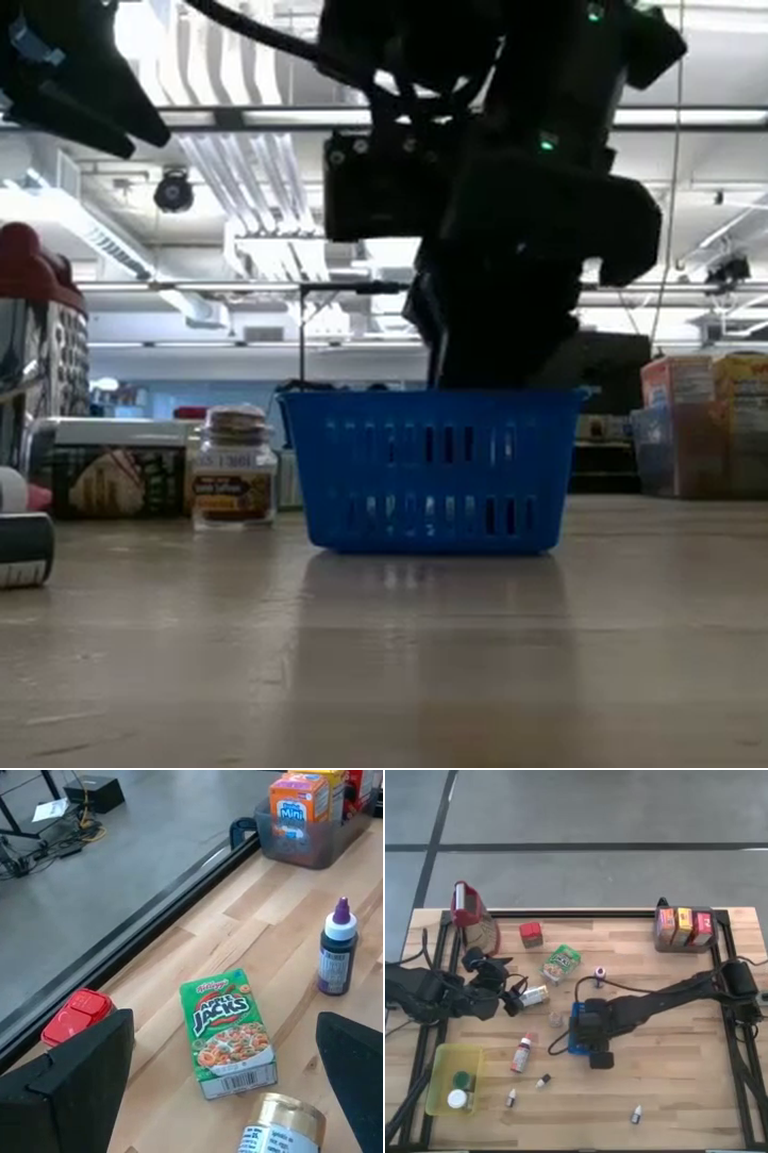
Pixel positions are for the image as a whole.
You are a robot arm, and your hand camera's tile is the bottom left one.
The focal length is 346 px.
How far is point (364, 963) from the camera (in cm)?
40.8
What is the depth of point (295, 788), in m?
0.48
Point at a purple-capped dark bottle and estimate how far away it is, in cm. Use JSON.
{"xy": [335, 948], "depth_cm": 33.5}
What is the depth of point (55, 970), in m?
2.03
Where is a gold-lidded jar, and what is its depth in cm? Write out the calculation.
Position in the image: (283, 1126)
Edges: (250, 1122), (324, 1122)
Apparent size = 324 - 250 = 74 px
True size ≈ 5.8 cm
Depth = focal length × true size / apparent size = 346 × 5.8 / 74 = 27.1 cm
